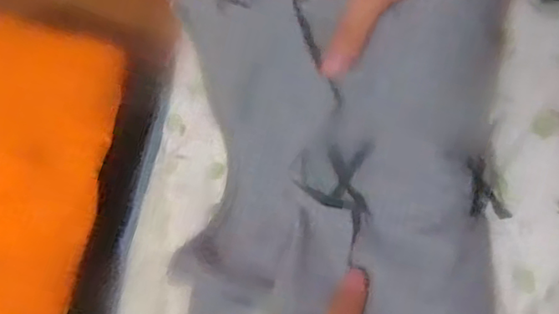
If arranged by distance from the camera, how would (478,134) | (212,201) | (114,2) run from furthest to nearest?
(114,2)
(212,201)
(478,134)

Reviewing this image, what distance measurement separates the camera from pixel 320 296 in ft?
1.207

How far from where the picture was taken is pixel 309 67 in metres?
0.367

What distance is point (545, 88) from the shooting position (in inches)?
14.99

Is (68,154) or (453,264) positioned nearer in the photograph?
(453,264)

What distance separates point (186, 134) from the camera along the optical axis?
507mm

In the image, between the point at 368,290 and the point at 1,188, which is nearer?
the point at 368,290

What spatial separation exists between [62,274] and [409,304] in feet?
0.977

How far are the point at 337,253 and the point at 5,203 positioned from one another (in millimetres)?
289

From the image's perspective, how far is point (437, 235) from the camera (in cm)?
36.1

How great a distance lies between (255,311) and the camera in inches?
14.90

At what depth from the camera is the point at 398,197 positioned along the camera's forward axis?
36.6 centimetres

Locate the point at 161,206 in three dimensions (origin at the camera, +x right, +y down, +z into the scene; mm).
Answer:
(-95, 41, 499)

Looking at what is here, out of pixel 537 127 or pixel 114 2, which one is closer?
pixel 537 127

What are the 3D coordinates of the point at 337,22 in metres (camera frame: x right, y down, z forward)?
(0.035, -0.081, 0.351)

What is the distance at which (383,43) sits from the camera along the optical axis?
1.130 ft

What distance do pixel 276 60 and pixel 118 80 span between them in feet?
0.669

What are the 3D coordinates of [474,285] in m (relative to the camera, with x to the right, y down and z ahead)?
(0.123, 0.081, 0.361)

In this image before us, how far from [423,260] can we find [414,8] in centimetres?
15.4

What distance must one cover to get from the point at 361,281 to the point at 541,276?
11.7cm

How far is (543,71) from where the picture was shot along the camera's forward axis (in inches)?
14.93

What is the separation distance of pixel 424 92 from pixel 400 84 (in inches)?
0.61

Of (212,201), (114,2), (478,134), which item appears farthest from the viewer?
(114,2)
